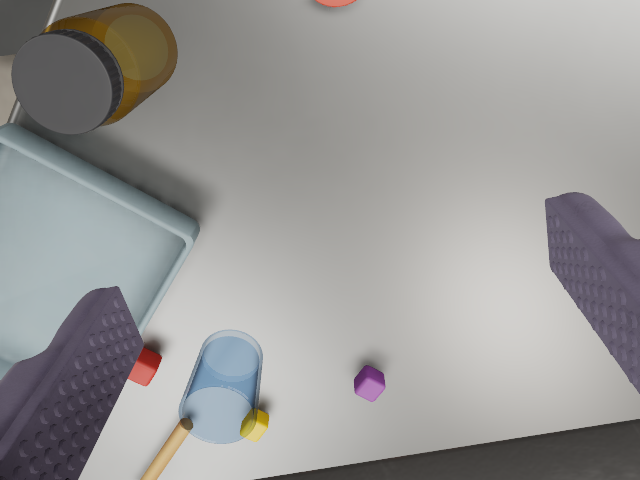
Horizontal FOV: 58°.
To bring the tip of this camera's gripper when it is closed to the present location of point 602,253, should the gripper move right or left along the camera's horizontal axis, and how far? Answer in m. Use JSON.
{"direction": "right", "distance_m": 0.052}

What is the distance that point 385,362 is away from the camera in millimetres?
583

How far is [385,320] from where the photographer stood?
0.560m

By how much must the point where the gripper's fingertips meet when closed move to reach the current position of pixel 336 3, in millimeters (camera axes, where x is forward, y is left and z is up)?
(268, -9, 180)

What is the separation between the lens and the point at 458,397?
602 mm

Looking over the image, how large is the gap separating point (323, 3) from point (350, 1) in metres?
0.019

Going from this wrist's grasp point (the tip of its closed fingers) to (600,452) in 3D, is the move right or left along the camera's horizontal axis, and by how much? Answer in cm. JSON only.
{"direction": "right", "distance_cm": 2.5}

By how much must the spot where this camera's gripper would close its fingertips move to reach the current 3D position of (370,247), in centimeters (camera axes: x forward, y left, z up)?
(37.3, -4.3, 0.3)

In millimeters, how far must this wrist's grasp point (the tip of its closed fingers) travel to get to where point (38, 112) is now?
255

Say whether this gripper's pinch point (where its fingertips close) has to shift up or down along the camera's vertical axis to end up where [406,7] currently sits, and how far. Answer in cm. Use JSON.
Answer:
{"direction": "up", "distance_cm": 18.3}

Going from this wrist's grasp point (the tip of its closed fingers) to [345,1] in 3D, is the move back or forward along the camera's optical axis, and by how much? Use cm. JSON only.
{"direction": "forward", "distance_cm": 26.7}

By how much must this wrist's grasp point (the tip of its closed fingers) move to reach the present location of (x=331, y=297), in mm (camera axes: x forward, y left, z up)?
(397, -8, -45)

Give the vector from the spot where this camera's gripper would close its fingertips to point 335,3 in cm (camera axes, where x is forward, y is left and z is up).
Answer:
(26.8, -0.8, 18.0)

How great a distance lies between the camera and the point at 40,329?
56.2cm

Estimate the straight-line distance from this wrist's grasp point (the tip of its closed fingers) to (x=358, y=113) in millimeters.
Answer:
339

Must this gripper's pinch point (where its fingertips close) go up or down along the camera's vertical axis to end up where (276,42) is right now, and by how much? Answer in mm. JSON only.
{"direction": "up", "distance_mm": 161}

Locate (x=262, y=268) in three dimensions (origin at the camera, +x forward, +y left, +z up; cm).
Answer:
(53.6, 5.3, -2.6)

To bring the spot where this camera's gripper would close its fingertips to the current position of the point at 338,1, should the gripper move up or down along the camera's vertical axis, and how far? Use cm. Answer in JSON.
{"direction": "up", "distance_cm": 18.1}
